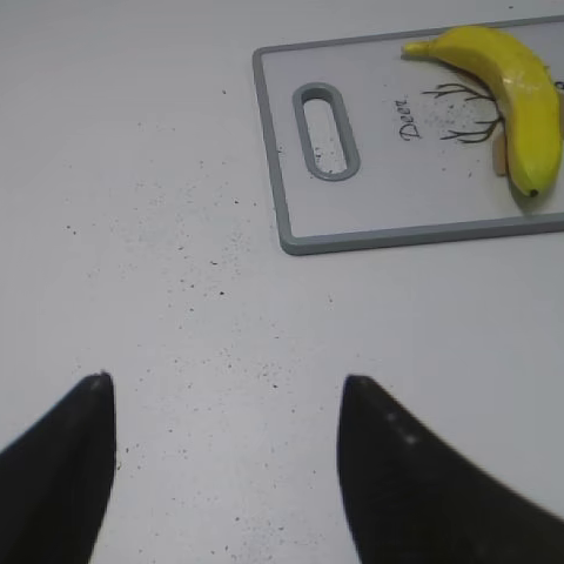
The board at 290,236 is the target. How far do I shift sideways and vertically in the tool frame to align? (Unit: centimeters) Right 4.8cm / down 5.0cm.
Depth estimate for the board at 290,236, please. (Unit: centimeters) 40.4cm.
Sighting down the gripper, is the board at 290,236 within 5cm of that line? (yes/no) No.
